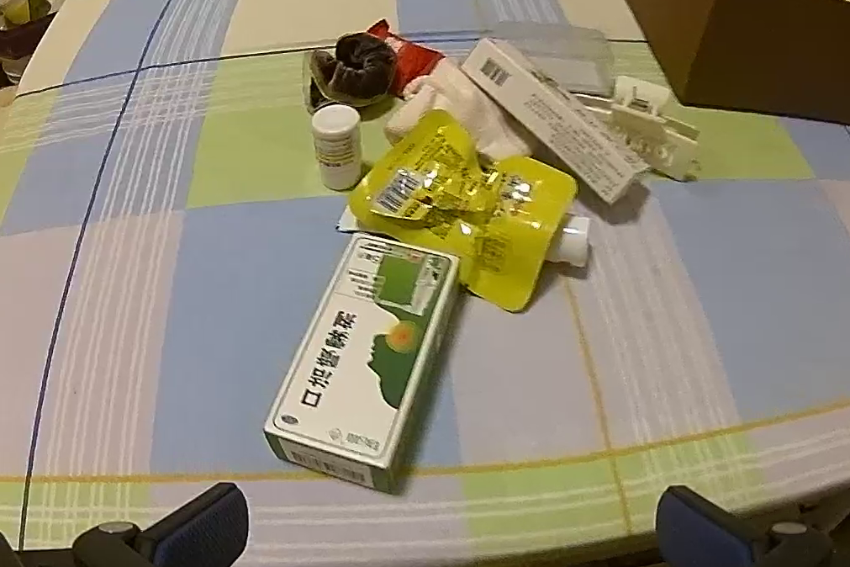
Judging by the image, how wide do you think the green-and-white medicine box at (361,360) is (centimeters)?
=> Looks like 5.8 cm.
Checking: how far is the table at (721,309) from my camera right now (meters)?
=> Its depth is about 0.333 m.
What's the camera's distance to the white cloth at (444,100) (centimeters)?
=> Approximately 34.3 cm.
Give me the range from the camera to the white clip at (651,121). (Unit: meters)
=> Its depth is about 0.359 m.
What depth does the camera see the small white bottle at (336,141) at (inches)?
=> Roughly 13.1 in.
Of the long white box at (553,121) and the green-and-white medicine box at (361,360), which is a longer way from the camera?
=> That would be the long white box.
